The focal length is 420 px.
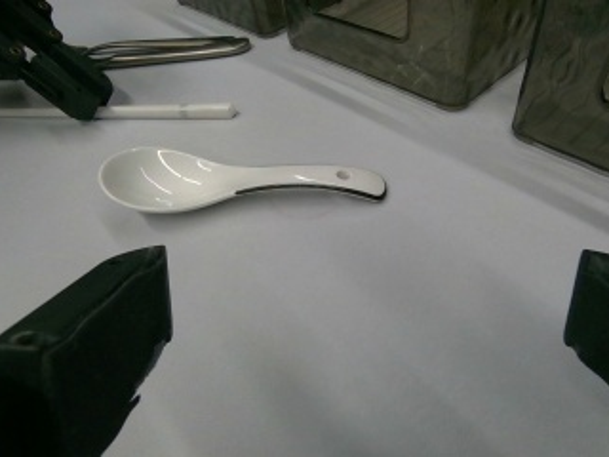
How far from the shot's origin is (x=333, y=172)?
7.68 inches

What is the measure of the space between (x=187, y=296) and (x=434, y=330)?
0.324ft

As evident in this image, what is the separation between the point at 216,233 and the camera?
19.3 centimetres

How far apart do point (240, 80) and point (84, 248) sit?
14.9 centimetres

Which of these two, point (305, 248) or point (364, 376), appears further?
point (305, 248)

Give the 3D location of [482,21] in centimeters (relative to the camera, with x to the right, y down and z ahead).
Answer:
(8.7, -10.0, 19.6)

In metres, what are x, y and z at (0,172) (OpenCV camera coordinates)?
(-0.184, -0.034, 0.259)

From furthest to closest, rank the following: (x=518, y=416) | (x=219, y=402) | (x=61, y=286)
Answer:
1. (x=61, y=286)
2. (x=219, y=402)
3. (x=518, y=416)

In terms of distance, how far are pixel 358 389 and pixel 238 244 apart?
8.3cm

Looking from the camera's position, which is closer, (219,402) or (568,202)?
(219,402)

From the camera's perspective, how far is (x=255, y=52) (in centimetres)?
30.6

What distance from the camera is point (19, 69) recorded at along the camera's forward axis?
246 millimetres

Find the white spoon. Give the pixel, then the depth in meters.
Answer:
[236,181], 0.202 meters

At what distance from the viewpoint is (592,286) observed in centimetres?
7.2

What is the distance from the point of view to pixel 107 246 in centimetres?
20.1

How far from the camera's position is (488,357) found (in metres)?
0.132

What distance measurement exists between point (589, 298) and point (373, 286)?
3.51 inches

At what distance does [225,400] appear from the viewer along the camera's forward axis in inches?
5.54
